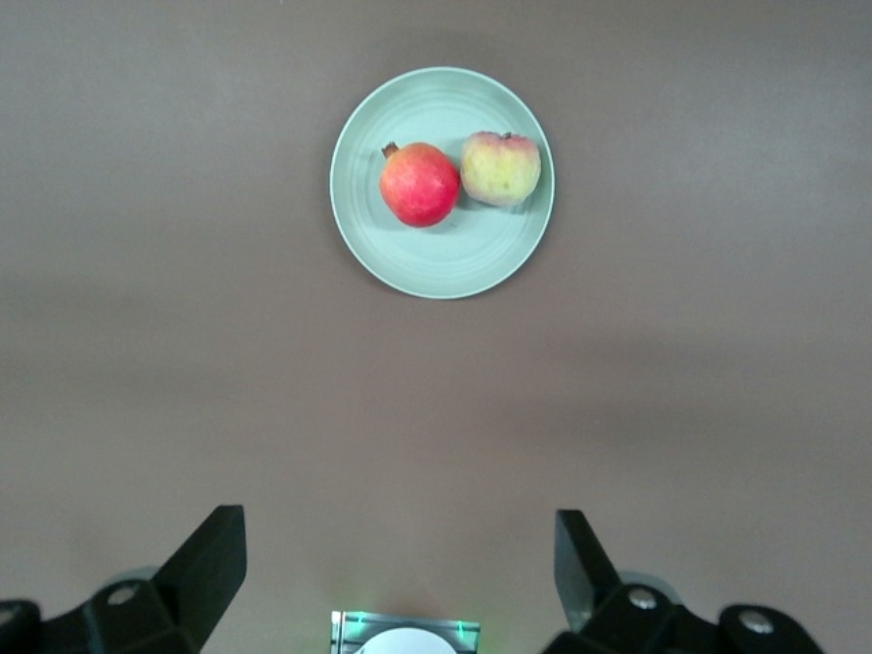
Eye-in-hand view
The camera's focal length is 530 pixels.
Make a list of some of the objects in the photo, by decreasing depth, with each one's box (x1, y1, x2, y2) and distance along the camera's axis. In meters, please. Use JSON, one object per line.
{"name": "light green plate", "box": [330, 67, 555, 298], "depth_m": 0.564}
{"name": "red pomegranate", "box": [379, 143, 462, 228], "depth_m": 0.473}

